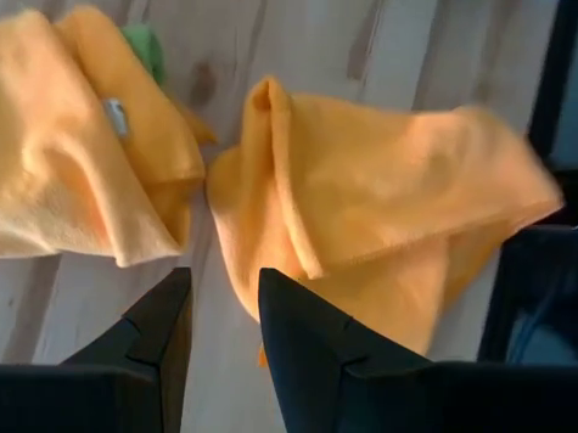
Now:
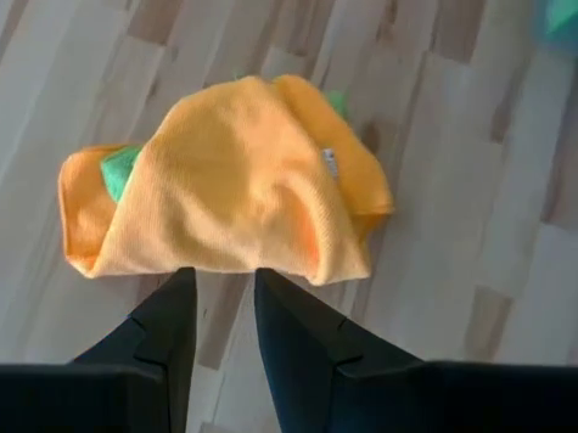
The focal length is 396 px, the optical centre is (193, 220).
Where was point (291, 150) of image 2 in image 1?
[64, 102]
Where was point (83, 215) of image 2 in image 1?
out of view
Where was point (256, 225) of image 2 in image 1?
[26, 201]
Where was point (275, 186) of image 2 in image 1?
[44, 151]
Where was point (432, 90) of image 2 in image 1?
[279, 20]
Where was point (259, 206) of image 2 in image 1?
[28, 176]
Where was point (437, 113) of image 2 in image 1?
[284, 48]
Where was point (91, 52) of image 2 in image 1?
out of view
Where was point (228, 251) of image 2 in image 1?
[4, 234]
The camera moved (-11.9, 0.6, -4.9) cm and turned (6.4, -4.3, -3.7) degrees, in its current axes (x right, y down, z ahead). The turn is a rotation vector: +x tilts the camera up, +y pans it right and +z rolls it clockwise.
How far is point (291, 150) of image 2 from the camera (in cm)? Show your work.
In image 1: (64, 102)
Lens distortion: small
Without the rotation = (64, 102) rotated by (-6.4, 4.3, 3.7) degrees = (105, 144)
Disparity in x = 105 - 291 = -186 px
Pixels from centre = 105 - 193 = -88 px
Depth = (focal length * move right - pixels from centre * move ahead) / disparity = (396 * (-11.9) - (-88) * (-4.9)) / (-186) = (-4712.4 - 431.2) / (-186) = -5143.6 / (-186) = 27.7 cm
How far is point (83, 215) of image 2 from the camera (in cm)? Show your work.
In image 1: out of view, so can't triangulate
Depth by eye ~ 32.5 cm
